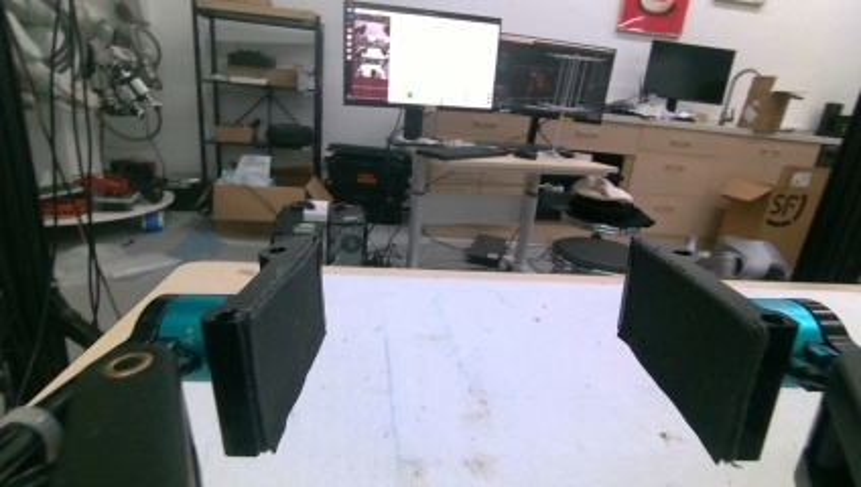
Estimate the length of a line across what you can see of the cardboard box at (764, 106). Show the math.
True span: about 25.9 cm
Endpoints: (748, 96), (782, 118)
Span in the image = sqrt((782 - 748)^2 + (118 - 96)^2) = 40 px
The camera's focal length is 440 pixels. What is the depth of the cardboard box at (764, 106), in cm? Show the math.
Distance = focal length * true span / span in the image = 440 * 25.9 / 40 = 284.9 cm
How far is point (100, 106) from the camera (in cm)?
224.4
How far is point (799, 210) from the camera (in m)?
2.683
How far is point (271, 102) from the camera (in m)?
3.131
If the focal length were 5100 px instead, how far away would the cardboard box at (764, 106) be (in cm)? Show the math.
Distance = focal length * true span / span in the image = 5100 * 25.9 / 40 = 3302.2 cm
